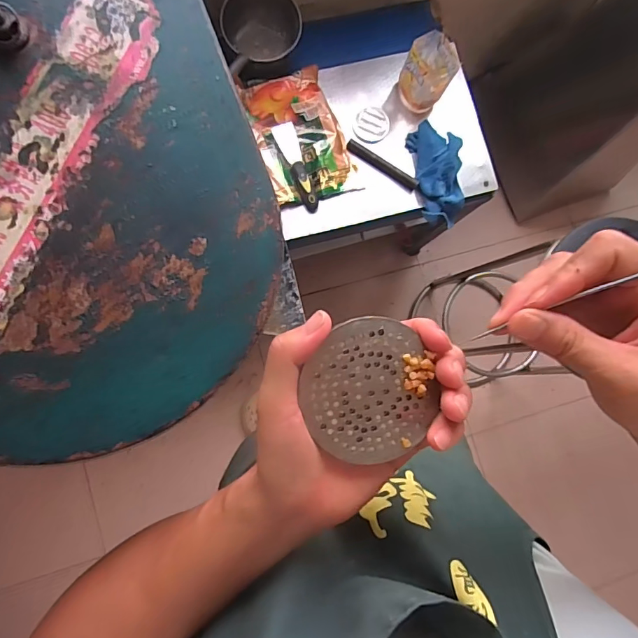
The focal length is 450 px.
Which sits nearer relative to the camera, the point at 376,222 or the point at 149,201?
the point at 149,201

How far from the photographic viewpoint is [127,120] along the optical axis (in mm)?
310

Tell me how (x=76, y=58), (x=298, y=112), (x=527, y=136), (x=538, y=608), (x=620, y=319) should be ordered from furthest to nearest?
1. (x=527, y=136)
2. (x=298, y=112)
3. (x=76, y=58)
4. (x=538, y=608)
5. (x=620, y=319)

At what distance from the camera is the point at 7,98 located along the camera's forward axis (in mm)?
297

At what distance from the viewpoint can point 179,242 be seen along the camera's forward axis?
0.31 m

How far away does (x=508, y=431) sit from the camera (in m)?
1.57

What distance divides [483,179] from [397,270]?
20.83 inches

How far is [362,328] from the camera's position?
0.26 m

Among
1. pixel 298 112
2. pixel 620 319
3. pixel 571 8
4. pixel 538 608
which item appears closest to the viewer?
pixel 620 319

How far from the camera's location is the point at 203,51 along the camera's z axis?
0.32m

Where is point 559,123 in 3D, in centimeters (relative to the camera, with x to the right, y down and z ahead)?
(74.4, -60.4, 139.3)

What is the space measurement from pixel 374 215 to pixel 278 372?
2.676 ft

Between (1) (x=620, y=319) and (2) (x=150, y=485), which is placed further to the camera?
(2) (x=150, y=485)

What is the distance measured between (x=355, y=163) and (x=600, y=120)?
31.83 inches

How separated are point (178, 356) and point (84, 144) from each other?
0.513ft

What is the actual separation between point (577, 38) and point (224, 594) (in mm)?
1550

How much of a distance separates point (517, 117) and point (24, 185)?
1562 millimetres

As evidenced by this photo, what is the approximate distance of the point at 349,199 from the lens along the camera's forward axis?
3.278 ft

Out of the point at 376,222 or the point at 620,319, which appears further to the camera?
the point at 376,222

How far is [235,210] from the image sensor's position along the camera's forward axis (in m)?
0.32

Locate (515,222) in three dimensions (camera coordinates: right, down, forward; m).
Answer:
(0.658, -0.324, 1.507)

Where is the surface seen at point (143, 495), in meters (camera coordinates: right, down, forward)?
(-0.528, 0.533, 1.360)

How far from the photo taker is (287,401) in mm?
247
